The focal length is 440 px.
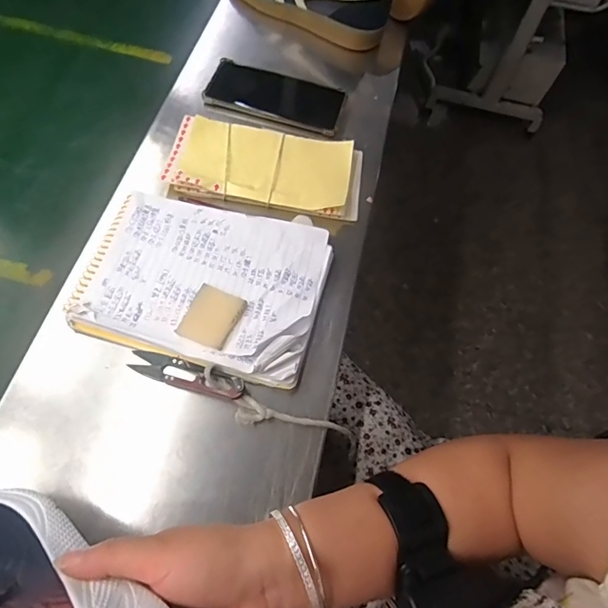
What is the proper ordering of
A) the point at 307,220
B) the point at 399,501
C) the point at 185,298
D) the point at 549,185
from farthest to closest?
the point at 549,185 > the point at 307,220 > the point at 185,298 > the point at 399,501

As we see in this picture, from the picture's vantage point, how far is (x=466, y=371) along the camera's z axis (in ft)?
3.828

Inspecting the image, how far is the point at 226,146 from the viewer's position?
19.16 inches

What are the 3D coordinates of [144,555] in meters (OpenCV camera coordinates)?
(-0.085, 0.134, 0.235)

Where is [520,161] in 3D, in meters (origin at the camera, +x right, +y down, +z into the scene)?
(0.716, -0.470, 1.462)

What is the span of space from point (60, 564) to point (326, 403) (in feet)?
0.720

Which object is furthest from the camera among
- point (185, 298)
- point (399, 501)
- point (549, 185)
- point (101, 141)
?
point (549, 185)

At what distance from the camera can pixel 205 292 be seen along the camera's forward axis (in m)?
0.406

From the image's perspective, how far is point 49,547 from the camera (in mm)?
256

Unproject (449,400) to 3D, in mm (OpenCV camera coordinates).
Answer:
(370, 245, 1125)

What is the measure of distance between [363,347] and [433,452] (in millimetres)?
833

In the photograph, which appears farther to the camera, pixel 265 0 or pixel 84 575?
pixel 265 0

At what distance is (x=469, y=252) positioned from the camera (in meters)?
1.325

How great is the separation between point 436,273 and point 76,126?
0.994 metres

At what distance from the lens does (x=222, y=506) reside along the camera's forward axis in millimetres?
343

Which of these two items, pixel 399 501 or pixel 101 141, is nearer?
pixel 399 501

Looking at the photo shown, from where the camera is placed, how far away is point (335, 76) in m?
0.629

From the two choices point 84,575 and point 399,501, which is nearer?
point 84,575

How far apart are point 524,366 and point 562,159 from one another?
761 millimetres

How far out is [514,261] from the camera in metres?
1.327

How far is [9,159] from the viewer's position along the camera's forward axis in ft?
1.633

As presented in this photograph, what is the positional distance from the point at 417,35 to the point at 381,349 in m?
1.237

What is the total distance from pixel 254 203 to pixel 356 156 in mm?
135
